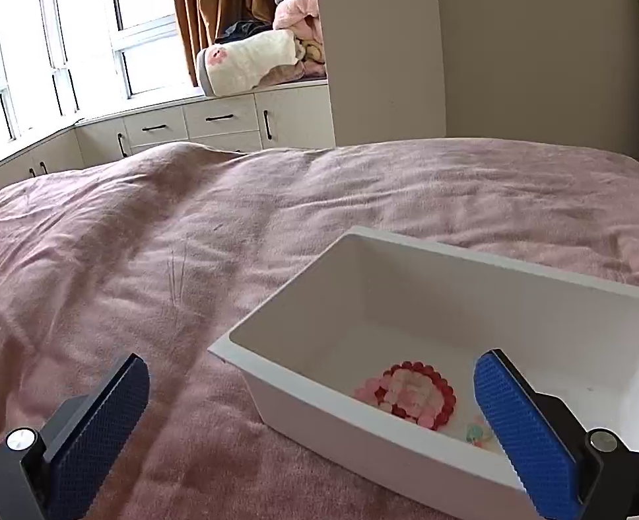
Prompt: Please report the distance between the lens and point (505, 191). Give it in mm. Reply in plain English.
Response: Somewhere near 558 mm.

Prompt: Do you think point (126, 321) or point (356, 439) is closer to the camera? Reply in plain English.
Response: Point (356, 439) is closer to the camera.

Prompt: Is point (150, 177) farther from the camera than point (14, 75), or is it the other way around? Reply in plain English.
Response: That's point (14, 75).

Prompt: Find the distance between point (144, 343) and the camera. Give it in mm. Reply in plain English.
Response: It's roughly 371 mm from the lens.

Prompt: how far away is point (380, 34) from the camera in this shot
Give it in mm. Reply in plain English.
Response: That's 1117 mm.

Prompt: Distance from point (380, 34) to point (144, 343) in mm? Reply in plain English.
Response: I get 1144 mm.

